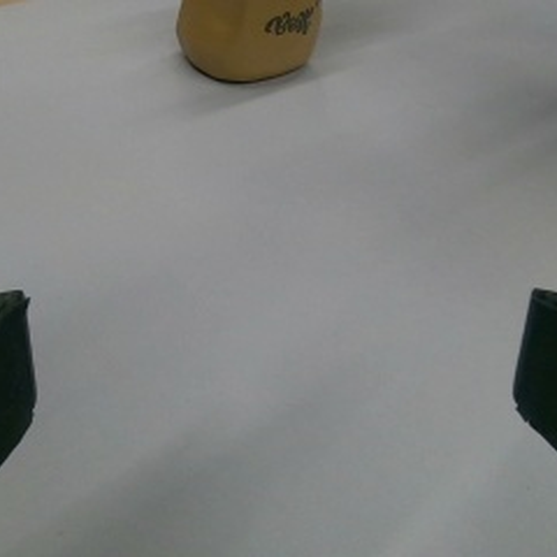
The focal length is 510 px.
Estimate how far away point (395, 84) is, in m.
0.309
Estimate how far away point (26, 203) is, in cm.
20.7
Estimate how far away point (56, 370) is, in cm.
15.5
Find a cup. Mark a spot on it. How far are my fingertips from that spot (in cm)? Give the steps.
Where the fingertips would meet: at (264, 312), depth ~ 11.4 cm
Cup: at (251, 40), depth ~ 27.1 cm
Ahead = object depth - fingertip depth = 27.1 - 11.4 = 15.7 cm
Right of the fingertips ~ 0.7 cm
Down from the fingertips ~ -13.6 cm
Straight-line distance = sqrt(ahead**2 + right**2 + down**2) = sqrt(15.7**2 + 0.7**2 + (-13.6)**2) = 20.8 cm
